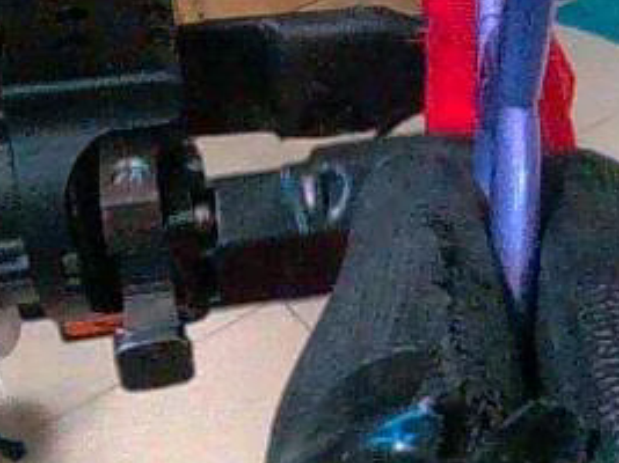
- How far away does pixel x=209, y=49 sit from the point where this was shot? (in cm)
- Around 18.7 cm
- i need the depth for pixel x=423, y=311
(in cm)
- Around 6.7 cm
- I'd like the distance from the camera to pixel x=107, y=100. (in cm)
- Around 14.8 cm
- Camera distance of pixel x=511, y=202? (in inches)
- Around 3.0 in
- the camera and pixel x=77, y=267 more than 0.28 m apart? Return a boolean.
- False
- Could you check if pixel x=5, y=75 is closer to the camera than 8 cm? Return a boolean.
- False
